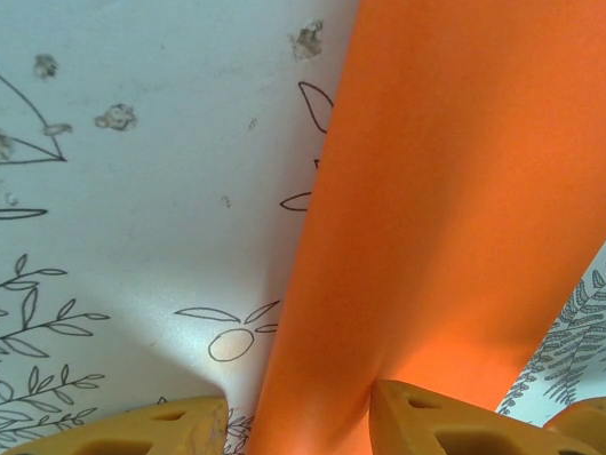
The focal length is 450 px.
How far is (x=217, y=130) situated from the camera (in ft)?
0.20

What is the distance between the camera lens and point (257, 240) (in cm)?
7.2

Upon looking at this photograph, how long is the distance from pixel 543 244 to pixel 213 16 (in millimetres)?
90

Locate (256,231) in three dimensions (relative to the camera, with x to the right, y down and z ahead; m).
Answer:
(-0.007, 0.001, 0.071)

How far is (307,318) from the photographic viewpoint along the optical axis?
0.268 feet

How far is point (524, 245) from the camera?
10.3 cm

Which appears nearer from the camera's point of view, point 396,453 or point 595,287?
point 396,453

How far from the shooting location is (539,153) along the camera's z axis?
0.291ft

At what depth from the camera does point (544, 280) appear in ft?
0.38

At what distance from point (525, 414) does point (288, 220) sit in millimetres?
135

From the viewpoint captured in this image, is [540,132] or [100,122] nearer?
[100,122]

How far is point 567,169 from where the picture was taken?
0.10 meters

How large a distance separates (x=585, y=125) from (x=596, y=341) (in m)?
0.09

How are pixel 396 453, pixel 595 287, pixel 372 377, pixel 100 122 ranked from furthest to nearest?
1. pixel 595 287
2. pixel 372 377
3. pixel 396 453
4. pixel 100 122

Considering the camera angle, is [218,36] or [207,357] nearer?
[218,36]

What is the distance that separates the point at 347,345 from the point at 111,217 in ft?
0.16

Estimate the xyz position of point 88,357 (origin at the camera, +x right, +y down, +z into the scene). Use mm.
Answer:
(-34, 21, 69)

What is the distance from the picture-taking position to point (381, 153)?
0.07 m

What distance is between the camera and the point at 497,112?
77mm

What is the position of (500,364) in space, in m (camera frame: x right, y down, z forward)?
(0.055, 0.039, 0.128)

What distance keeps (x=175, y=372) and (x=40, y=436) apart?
0.97 inches

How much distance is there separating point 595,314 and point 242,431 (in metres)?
0.11

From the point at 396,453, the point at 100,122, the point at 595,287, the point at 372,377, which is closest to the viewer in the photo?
the point at 100,122
